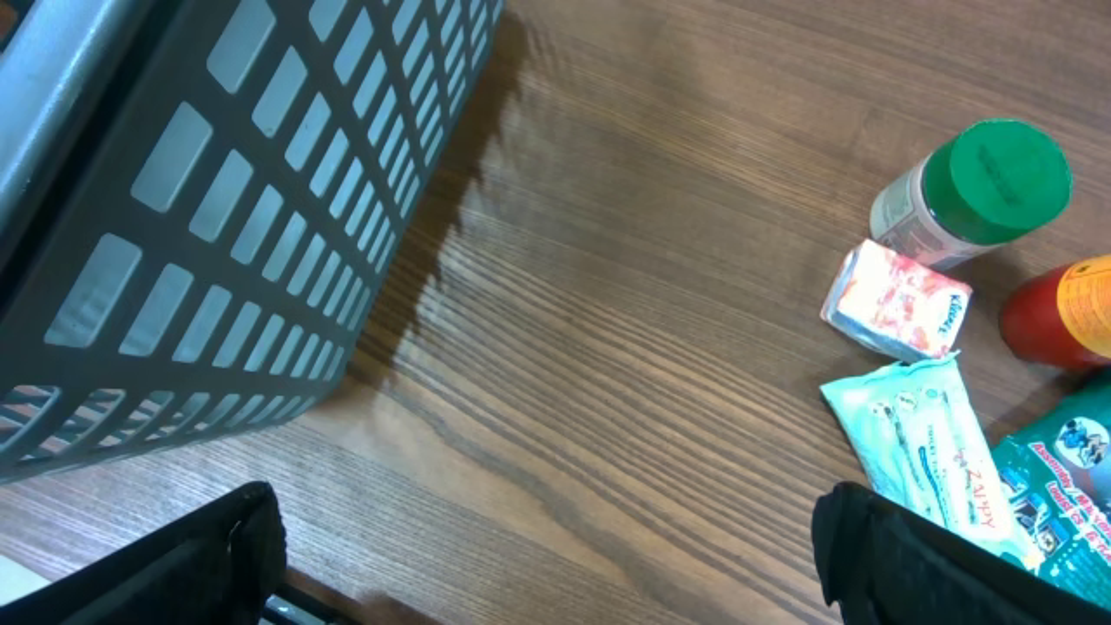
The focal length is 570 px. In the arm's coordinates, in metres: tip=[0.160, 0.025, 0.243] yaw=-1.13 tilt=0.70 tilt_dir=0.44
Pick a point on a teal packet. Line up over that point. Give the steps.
Teal packet: at (1051, 457)
Spot straight below the gripper: (553, 471)
Gap right in the image ~ 0.296 m
Gap up in the image ~ 0.009 m
Image right, in the arm's axes = (cos(yaw), sin(yaw)) = (cos(-1.13), sin(-1.13)) = (0.427, -0.904)
Image up, in the arm's axes = (-sin(yaw), cos(yaw)) = (0.904, 0.427)
Move = gap right * image right + gap up * image up = 0.296 * (0.427, -0.904) + 0.009 * (0.904, 0.427) = (0.135, -0.264) m
Target = tip + move = (0.160, 0.025) + (0.135, -0.264) = (0.295, -0.239) m
Length of the move = sqrt(0.135**2 + (-0.264)**2) = 0.297 m
Already lined up (within 0.02 m)? 0.297 >= 0.02, so no
